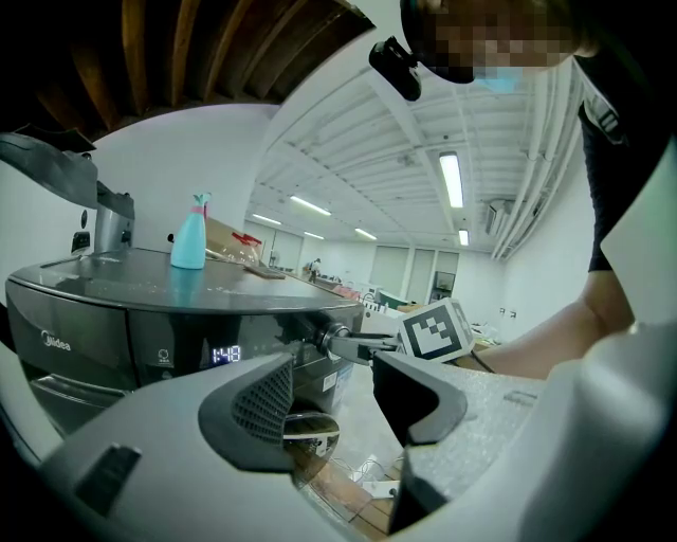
Pixel (223, 176): less than 3 feet from camera? True or false? false
How far away from the viewer does pixel (222, 279) sit? Answer in a sentence. The camera is 0.9 feet from pixel (222, 279).
So how far away from us is the dial at (336, 331) in this picture? Answer in a sentence. It's about 0.9 feet away.
Work out how far pixel (318, 256) is from the camera's viewpoint. Tell me briefly. Around 19.8 feet.
Which is closer to where the photo was taken from, pixel (346, 154) or pixel (220, 206)? Answer in a sentence. The closer one is pixel (220, 206).
What's the distance from my viewpoint to pixel (457, 194)? Answer in a sentence. I'd estimate 5.8 feet.
The dial at (336, 331) to pixel (318, 256), how far? Tell me briefly. approx 19.2 feet
Estimate the true distance between pixel (222, 279) and pixel (220, 206). Tell me briefly. Estimated: 4.9 feet.
